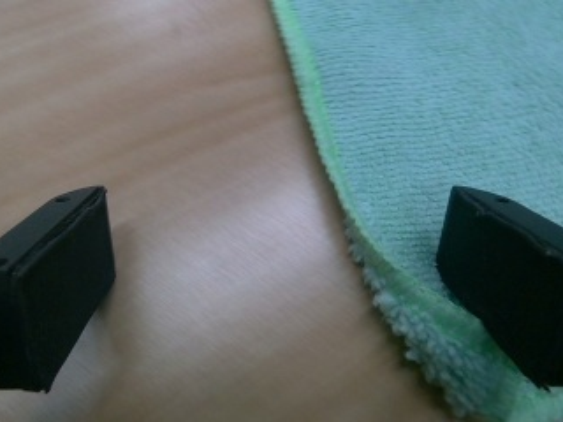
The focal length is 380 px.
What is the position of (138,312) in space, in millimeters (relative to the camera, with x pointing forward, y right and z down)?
(93, -36, 25)

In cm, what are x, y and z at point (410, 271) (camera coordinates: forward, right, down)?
(9.4, 3.1, 1.4)

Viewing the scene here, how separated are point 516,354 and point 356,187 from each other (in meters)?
0.049

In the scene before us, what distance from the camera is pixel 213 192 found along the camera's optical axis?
107 mm

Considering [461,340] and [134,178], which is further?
[134,178]

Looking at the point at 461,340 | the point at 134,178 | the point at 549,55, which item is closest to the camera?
the point at 461,340

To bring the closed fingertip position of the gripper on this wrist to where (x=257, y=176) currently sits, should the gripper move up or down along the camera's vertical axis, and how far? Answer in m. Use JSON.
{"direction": "up", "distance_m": 0.017}

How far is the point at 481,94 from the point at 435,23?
3.2cm

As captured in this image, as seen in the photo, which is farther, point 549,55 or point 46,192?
point 549,55

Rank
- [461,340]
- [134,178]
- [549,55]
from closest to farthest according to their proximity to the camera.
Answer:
[461,340] → [134,178] → [549,55]

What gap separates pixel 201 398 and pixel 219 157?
6.4 centimetres

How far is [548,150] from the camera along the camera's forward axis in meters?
0.112

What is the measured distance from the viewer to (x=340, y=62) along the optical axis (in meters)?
0.119

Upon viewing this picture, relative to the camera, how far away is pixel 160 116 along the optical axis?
115mm

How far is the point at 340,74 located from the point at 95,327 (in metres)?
0.098

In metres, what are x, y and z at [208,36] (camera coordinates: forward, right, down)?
(0.129, -0.025, -0.060)

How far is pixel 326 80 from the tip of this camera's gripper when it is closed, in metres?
0.049

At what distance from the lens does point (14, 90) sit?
0.376ft

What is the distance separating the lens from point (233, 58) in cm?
12.6

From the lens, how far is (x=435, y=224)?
9.9 cm

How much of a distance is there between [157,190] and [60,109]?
0.043 m

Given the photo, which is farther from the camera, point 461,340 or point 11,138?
point 11,138

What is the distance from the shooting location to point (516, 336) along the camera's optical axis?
0.241ft

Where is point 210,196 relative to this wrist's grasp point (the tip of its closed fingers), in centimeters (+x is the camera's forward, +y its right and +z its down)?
(-0.7, -2.1, -1.2)

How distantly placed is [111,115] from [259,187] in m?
0.052

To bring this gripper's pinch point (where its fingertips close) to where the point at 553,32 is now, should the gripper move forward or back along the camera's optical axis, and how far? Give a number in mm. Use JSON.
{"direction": "forward", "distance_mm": 28}

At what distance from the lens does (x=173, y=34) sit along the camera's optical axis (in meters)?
0.128
